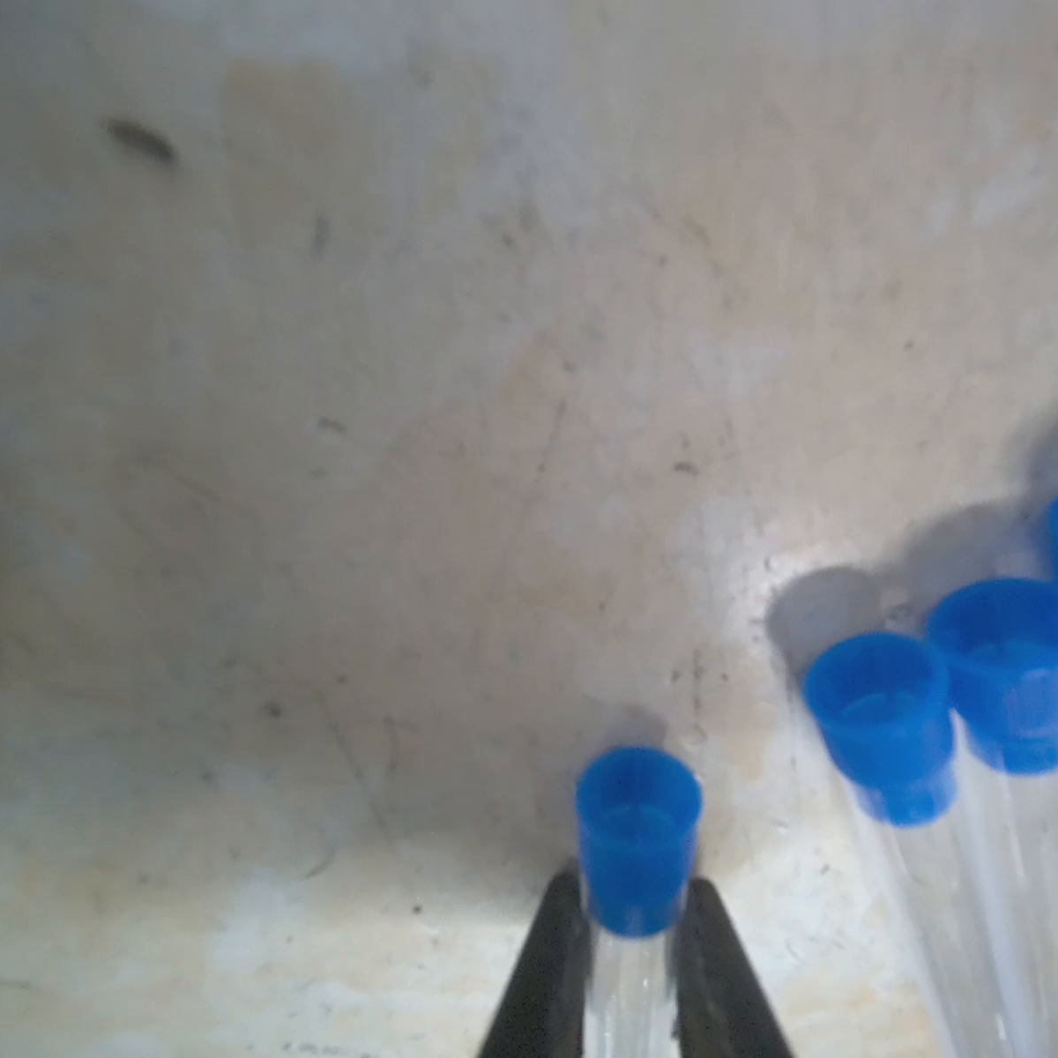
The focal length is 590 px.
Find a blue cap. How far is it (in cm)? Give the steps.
Location: (638, 814)
Endpoints: (578, 842), (696, 842)
Apparent size = 696 - 578 = 118 px
Physical size ≈ 1.5 cm
Distance from the camera = focal length × physical size / apparent size = 590 × 1.5 / 118 = 7.5 cm
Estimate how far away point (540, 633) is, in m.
0.07
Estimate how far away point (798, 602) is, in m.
0.07
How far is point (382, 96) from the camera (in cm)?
4.7
